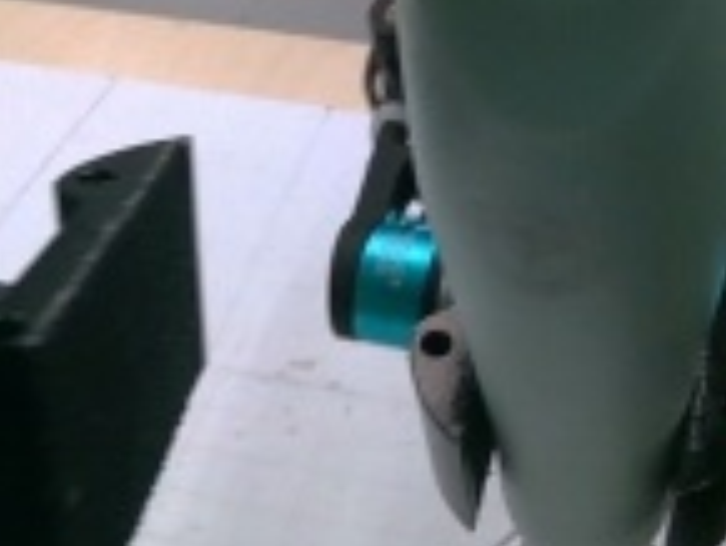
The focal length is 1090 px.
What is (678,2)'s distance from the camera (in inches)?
2.60

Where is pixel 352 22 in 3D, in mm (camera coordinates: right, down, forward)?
(-17, -456, 1946)

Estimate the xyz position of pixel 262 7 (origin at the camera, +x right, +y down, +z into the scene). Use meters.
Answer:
(-0.183, -0.491, 1.981)

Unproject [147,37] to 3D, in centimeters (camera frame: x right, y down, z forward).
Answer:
(-13.3, -14.7, 67.3)

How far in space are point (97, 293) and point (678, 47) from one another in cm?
4.8

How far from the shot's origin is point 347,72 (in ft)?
2.122

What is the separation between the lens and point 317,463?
414mm

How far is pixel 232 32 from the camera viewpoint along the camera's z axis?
0.691 metres

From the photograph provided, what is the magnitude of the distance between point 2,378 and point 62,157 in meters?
0.496

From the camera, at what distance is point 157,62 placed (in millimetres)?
651

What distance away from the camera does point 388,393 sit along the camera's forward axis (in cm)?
44.0

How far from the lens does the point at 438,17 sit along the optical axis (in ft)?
0.236

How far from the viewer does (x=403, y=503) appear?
401 mm

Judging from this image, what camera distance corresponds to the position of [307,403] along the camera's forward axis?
43.5 cm
